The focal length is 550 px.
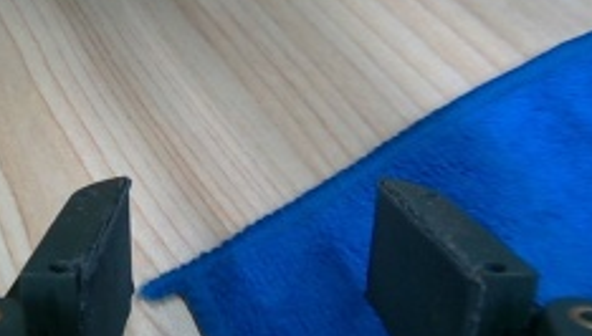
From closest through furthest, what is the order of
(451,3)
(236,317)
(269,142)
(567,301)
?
(567,301)
(236,317)
(269,142)
(451,3)

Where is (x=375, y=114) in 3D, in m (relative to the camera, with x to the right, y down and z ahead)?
(0.020, -0.014, 0.153)

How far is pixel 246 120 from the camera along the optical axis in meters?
0.147

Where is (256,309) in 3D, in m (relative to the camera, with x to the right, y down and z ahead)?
(-0.009, 0.031, 0.119)

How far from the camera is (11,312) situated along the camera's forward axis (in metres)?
0.062

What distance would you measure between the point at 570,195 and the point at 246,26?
3.80 inches

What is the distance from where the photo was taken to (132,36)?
15.8 cm

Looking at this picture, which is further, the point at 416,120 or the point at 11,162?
the point at 416,120

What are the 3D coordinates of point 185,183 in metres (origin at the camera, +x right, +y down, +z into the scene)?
(-0.027, 0.004, 0.134)

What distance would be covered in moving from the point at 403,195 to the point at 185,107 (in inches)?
2.88

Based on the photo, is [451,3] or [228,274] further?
[451,3]

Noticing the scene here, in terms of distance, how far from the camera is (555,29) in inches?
7.06

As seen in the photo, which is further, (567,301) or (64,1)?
(64,1)

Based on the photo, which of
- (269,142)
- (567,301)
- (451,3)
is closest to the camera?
(567,301)

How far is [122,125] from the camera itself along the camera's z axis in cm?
14.1

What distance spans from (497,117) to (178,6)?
9.6cm

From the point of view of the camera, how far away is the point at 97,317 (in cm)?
7.2

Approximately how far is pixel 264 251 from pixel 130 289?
0.032 meters

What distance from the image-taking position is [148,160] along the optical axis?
0.136 meters

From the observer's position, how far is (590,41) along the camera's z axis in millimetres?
176

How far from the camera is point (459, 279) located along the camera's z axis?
0.075 m

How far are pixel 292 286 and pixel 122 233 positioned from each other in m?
0.047
